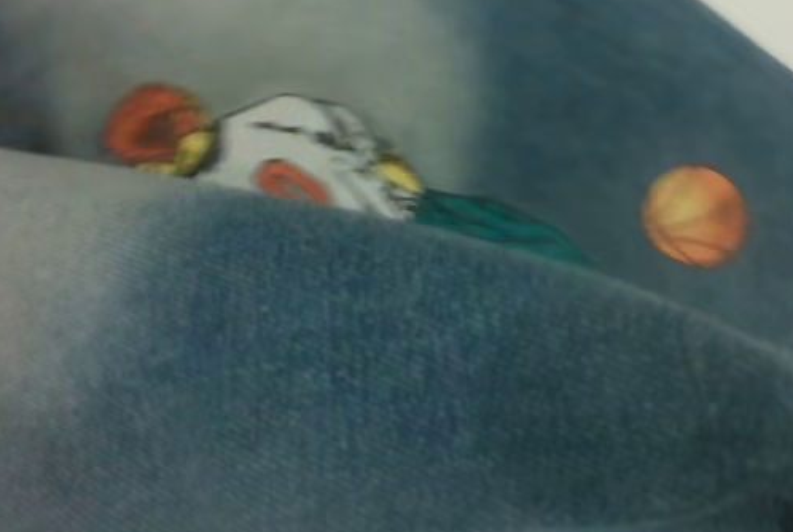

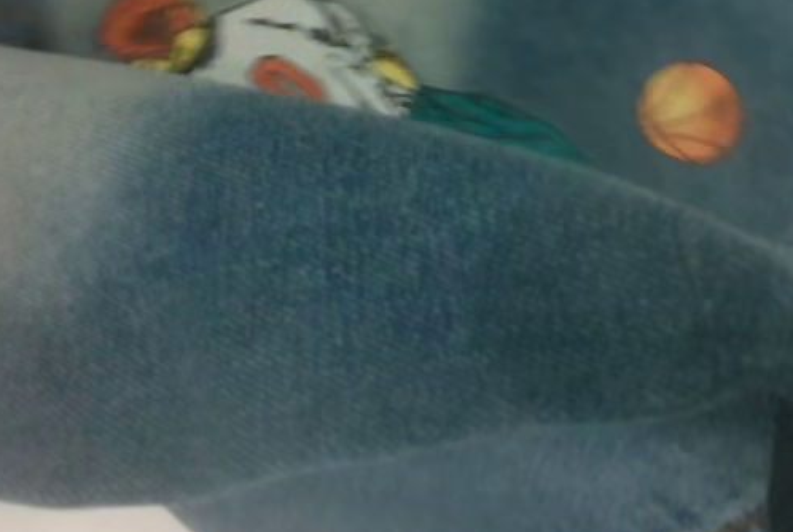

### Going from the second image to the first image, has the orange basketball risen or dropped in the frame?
dropped

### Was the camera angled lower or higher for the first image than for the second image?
higher

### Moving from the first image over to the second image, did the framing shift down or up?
down

